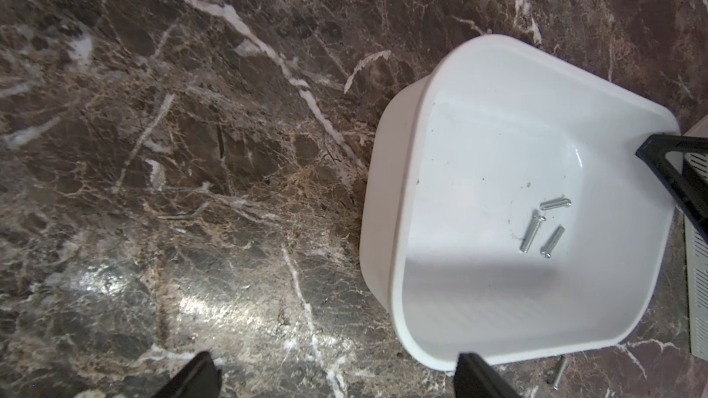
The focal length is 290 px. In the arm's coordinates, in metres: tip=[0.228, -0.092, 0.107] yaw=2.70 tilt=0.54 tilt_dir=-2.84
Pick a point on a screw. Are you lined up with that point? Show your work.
Screw: at (548, 247)
Where the gripper would land: (275, 272)
Gap right in the picture ≈ 0.245 m
Gap up in the picture ≈ -0.007 m (as if seen from straight overhead; perspective puts the point's pixel above the landing spot)
Picture right, in the arm's axes = (cos(yaw), sin(yaw)) = (cos(2.70), sin(2.70)) = (-0.904, 0.427)
Picture up, in the arm's axes = (-sin(yaw), cos(yaw)) = (-0.427, -0.904)
Move = gap right * picture right + gap up * picture up = 0.245 * (-0.904, 0.427) + (-0.007) * (-0.427, -0.904) = (-0.218, 0.111) m
Goal = tip + move = (0.228, -0.092) + (-0.218, 0.111) = (0.010, 0.019) m
Distance to move = sqrt((-0.218)^2 + 0.111^2) = 0.245 m
Lined up (within 0.02 m)? 0.245 >= 0.02, so no
